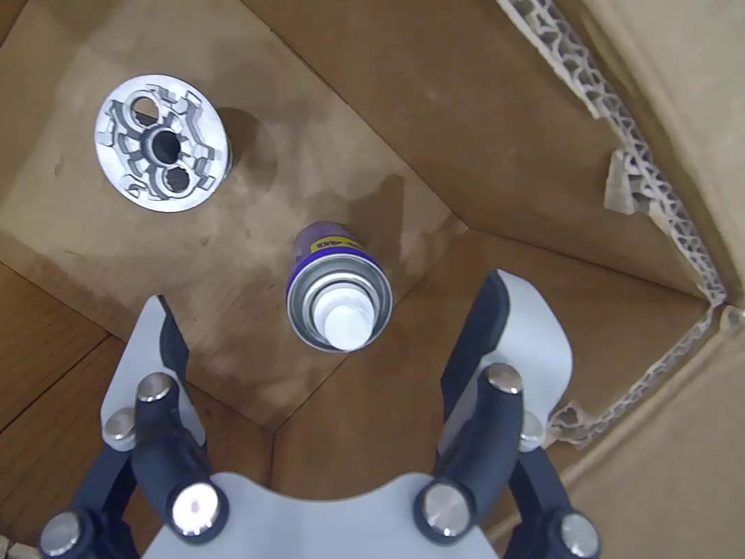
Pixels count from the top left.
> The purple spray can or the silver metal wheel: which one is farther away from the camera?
the silver metal wheel
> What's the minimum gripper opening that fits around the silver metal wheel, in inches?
about 2.3 in
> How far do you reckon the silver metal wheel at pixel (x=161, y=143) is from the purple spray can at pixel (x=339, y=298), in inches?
about 4.3 in
